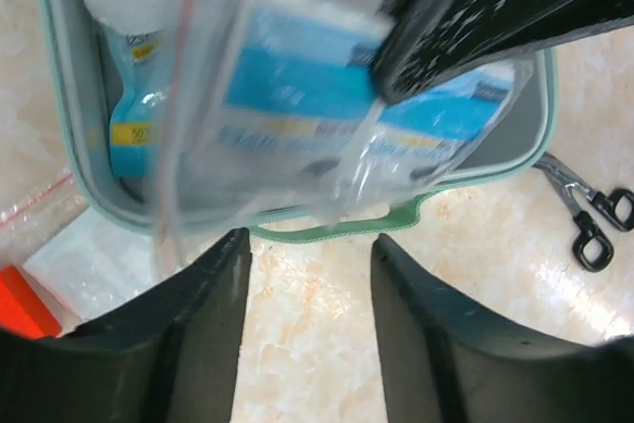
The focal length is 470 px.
Could you work out how far sideways the hand has to go to line up with the orange-red block at (2, 303)? Reply in plain English.
=> Measured sideways from the fingers, the position of the orange-red block at (2, 303) is 16.6 cm left.
how far is the orange-red block at (2, 303) in front of gripper along the direction its pointing
Reply in plain English.
=> For the fingertips to be even with the orange-red block at (2, 303), the arm must advance 3.2 cm.
